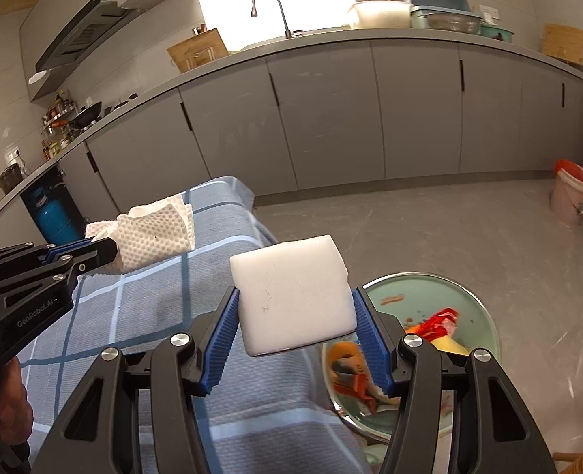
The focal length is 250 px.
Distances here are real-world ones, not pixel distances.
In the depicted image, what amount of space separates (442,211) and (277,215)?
77.9 cm

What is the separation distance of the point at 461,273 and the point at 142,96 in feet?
5.11

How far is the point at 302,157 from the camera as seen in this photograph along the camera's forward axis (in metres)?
1.10

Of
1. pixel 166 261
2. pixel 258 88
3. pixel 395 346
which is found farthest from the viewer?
pixel 258 88

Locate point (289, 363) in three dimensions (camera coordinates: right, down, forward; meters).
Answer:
(-0.002, 0.094, 0.170)

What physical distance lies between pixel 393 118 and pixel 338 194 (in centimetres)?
46.7

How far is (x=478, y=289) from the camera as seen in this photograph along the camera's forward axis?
0.64m

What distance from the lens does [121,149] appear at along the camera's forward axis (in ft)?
3.68

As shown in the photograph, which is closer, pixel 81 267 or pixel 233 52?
pixel 81 267

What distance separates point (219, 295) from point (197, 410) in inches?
4.42

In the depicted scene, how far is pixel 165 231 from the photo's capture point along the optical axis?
0.16 m

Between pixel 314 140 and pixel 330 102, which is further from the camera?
pixel 314 140

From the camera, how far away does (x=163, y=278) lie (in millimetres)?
267

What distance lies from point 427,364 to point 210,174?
4.166 feet

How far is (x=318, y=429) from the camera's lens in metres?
0.13

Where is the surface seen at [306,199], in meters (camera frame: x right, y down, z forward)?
(0.076, -0.189, 1.249)

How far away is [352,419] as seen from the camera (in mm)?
197

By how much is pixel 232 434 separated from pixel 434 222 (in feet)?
3.42

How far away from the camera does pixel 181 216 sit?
0.17 meters

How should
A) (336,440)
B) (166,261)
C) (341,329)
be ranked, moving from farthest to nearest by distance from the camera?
(166,261) > (336,440) > (341,329)

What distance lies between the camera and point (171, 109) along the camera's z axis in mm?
976

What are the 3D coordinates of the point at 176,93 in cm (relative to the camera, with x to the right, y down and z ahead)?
(-53.1, -65.5, 92.3)

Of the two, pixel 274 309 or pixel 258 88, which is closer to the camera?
pixel 274 309
